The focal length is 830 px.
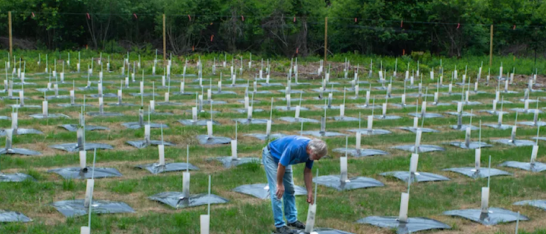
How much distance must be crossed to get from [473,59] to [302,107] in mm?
16742

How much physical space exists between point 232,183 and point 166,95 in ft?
30.8

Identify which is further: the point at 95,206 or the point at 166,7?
the point at 166,7

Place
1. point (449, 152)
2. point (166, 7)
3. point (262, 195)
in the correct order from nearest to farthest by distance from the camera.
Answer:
point (262, 195) → point (449, 152) → point (166, 7)

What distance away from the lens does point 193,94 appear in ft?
74.9

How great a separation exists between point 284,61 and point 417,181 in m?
22.4

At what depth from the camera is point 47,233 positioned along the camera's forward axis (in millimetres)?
8646

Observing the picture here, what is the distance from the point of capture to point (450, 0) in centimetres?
3772

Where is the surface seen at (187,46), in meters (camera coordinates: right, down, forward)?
(-3.74, -3.10, 37.26)

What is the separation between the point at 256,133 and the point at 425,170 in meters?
4.27

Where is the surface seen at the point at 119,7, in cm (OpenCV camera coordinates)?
(-678, -485, 3801)

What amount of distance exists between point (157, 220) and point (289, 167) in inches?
63.5

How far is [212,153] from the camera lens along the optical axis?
13959 mm

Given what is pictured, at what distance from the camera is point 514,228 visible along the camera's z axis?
9.59 m

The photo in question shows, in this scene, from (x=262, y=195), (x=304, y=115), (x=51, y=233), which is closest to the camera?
(x=51, y=233)

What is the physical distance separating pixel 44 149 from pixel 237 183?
4.19 m

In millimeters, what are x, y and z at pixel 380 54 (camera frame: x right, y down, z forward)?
(4852, -2820, 37452)

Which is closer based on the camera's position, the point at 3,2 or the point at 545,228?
the point at 545,228

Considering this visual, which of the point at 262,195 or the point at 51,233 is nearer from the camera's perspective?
the point at 51,233

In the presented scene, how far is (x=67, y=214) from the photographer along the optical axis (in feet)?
31.5

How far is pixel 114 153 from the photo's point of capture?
13.8m

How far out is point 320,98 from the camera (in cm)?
2279

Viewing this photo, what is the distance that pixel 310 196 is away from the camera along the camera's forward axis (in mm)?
8512
